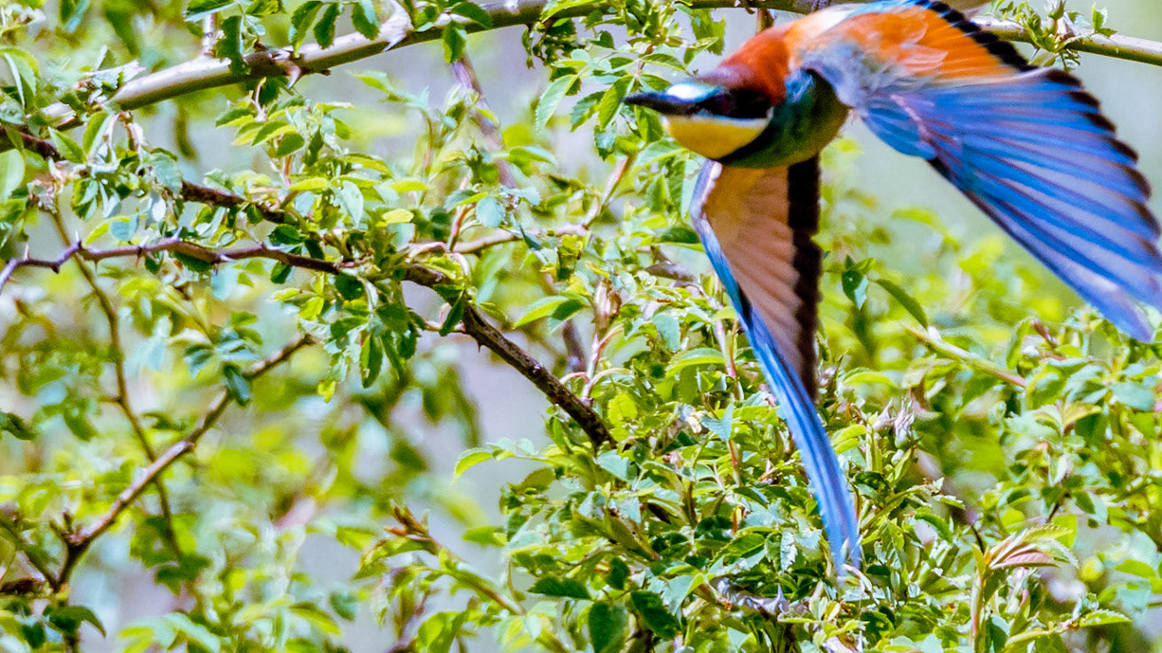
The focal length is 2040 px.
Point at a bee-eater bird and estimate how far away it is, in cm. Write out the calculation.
Position in the image: (916, 114)
Endpoints: (698, 190), (1134, 158)
Span in pixels = √((1134 - 698)² + (190 - 158)²) = 437 px
Real span ≈ 15.3 cm
Distance from the camera = focal length × real span / span in pixels = 2040 × 15.3 / 437 = 71.4 cm
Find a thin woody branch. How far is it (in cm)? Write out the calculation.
Position in the image: (311, 263)
Endpoints: (6, 263), (601, 422)
Span in pixels = √((601 - 6)² + (422 - 263)²) = 616 px
Real span ≈ 22.2 cm
Distance from the camera = focal length × real span / span in pixels = 2040 × 22.2 / 616 = 73.5 cm
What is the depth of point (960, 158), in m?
0.685
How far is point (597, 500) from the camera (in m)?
0.699
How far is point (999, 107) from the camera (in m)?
0.698
